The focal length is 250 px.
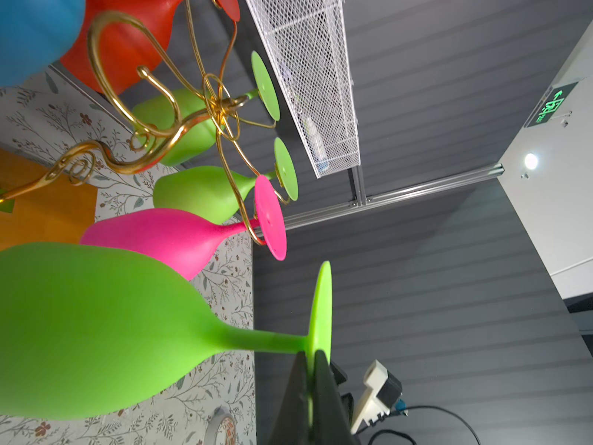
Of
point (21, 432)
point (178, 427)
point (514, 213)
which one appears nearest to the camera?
point (21, 432)

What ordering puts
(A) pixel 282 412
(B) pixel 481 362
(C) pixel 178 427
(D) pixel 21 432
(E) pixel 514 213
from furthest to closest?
(E) pixel 514 213
(B) pixel 481 362
(C) pixel 178 427
(D) pixel 21 432
(A) pixel 282 412

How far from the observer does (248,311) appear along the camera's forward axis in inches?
33.23

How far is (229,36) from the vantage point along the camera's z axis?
0.45m

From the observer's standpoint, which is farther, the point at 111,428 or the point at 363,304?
the point at 363,304

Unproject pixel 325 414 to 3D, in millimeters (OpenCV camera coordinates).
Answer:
(8, 46, 64)

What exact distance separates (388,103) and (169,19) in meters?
0.48

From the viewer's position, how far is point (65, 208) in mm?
377

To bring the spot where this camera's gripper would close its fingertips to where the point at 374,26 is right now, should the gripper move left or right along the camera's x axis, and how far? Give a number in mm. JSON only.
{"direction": "right", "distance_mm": 137}

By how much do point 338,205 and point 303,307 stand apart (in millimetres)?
387

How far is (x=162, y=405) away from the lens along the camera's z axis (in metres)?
0.47

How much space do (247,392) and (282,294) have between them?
1.026 feet

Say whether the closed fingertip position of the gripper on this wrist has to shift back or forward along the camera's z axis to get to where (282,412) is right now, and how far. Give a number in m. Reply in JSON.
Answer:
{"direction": "back", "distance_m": 0.027}

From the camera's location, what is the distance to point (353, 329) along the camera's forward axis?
2.693 feet

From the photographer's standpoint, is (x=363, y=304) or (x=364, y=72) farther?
(x=363, y=304)

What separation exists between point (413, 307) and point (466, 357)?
18.2cm

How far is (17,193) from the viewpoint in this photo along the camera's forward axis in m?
0.30

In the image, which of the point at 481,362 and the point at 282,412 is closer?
the point at 282,412

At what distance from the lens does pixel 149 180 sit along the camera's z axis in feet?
1.85

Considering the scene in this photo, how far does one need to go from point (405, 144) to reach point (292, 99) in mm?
439

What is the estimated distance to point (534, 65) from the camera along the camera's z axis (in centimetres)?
52.4

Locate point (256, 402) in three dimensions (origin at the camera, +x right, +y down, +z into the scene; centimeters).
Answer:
(-13.0, 56.0, 83.9)

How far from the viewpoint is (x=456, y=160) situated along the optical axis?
0.80 meters

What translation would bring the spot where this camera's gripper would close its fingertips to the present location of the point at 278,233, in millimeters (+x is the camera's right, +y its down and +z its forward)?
(-21, -41, 153)

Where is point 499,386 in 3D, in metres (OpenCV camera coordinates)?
(0.551, 0.416, 0.645)

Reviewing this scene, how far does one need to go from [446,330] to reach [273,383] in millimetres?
579

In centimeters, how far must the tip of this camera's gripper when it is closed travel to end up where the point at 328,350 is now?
3.6
